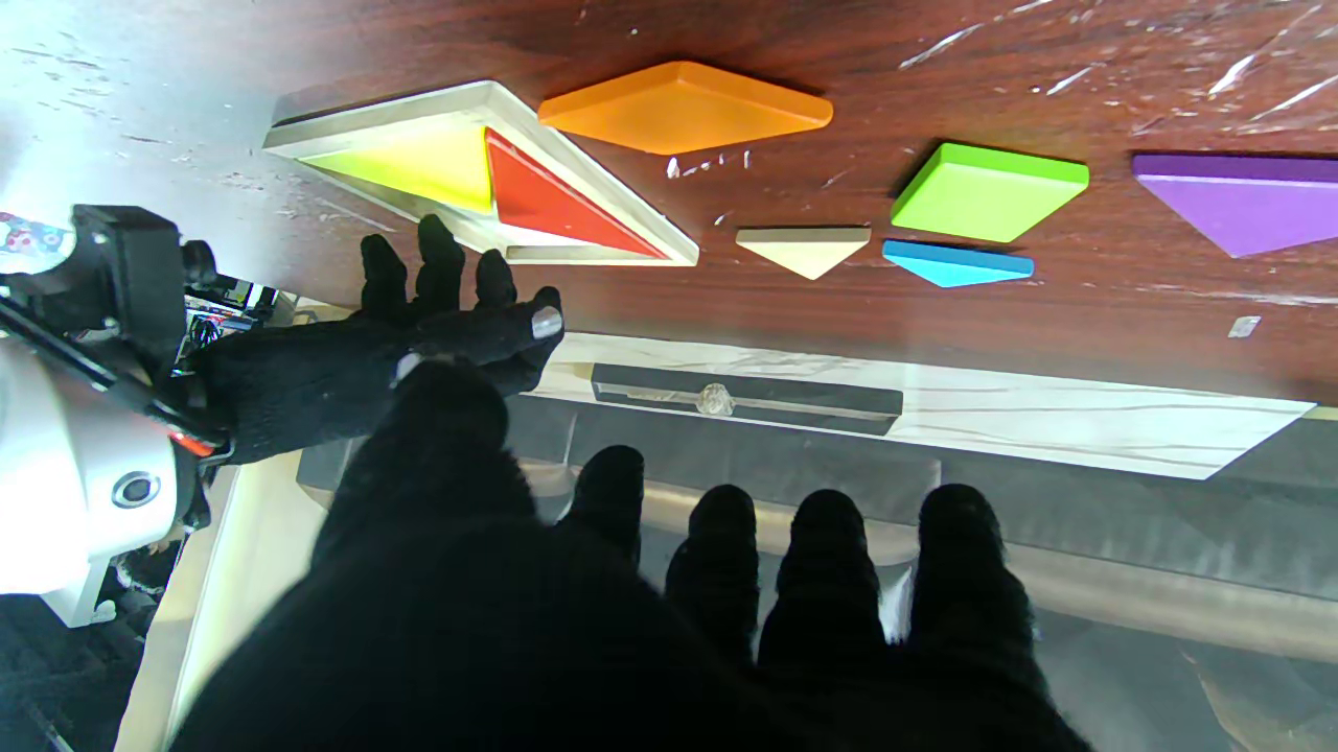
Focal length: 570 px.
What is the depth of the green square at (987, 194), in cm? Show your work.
Physical size ≈ 5.1 cm
Edge pixels: (911, 182), (1061, 206)
Apparent size = √((1061 - 911)² + (206 - 182)²) = 152 px
Distance = focal length · physical size / apparent size = 570 · 5.1 / 152 = 19.1 cm
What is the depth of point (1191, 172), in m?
0.168
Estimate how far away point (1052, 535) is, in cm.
51.1
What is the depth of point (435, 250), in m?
0.297
